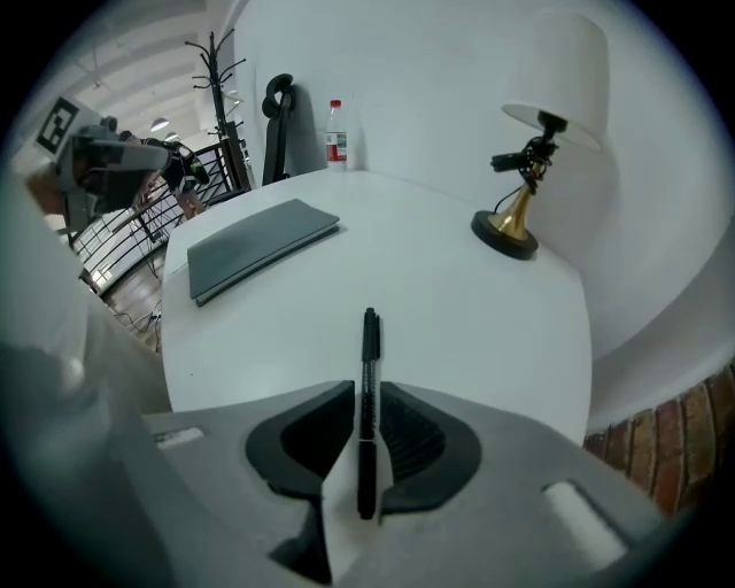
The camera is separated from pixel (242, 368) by 12.2 centimeters.
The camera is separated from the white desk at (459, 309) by 16.8 centimeters.
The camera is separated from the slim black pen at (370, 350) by 13.2 centimeters.
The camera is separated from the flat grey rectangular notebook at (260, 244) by 21.0 centimeters.
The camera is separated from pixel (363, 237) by 24.6 centimeters.
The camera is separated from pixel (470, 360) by 13.4 centimeters.
